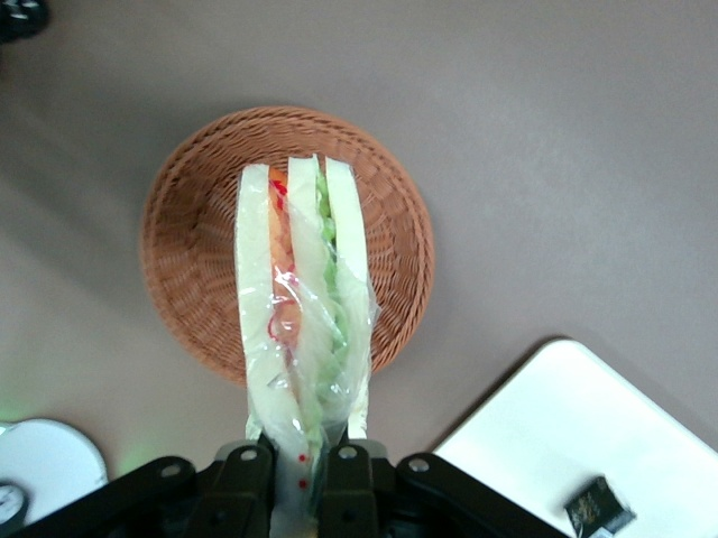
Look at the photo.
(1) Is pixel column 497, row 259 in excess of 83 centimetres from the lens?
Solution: no
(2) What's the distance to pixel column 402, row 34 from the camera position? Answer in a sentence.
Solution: Pixel column 402, row 34 lies at roughly 41.0 centimetres from the camera.
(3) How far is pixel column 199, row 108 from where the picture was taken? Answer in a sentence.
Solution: Relative to the camera, pixel column 199, row 108 sits at a depth of 44.0 centimetres.
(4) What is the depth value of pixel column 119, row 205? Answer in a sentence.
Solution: The z-distance from the camera to pixel column 119, row 205 is 47.6 centimetres.
